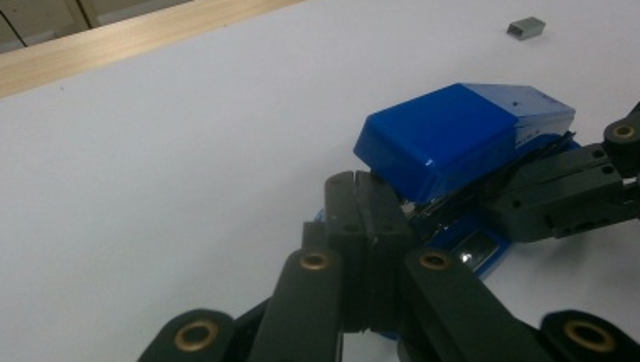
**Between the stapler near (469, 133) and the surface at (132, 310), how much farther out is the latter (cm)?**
3.4

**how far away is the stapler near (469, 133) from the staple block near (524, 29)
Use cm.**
21.5

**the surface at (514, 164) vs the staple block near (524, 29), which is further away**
staple block near (524, 29)

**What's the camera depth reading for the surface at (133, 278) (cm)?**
13.4

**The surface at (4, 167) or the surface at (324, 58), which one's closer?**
surface at (4, 167)

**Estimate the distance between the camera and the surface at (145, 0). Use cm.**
123.6

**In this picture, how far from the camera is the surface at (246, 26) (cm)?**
25.9

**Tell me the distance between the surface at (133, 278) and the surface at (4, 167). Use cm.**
9.4

